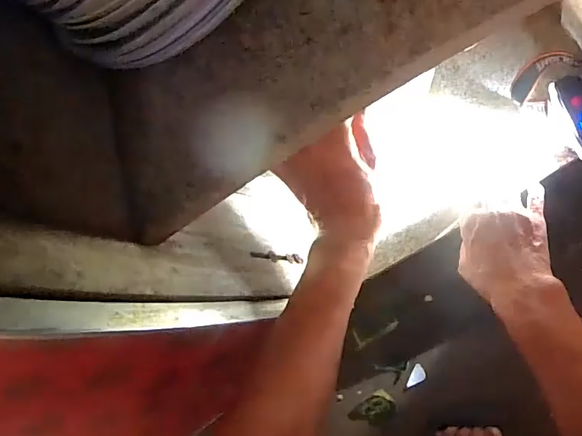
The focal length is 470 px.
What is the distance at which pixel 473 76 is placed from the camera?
0.492 metres

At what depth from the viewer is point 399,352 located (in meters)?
0.634

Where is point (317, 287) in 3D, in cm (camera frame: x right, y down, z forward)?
(2.0, 5.7, 39.1)

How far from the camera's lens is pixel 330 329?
0.374m

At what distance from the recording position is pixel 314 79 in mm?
246

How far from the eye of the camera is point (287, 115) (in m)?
0.251

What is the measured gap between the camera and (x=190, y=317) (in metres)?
0.307

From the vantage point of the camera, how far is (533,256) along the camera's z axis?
0.356 metres

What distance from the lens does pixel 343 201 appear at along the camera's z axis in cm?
38.4

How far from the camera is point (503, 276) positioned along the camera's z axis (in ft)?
1.167
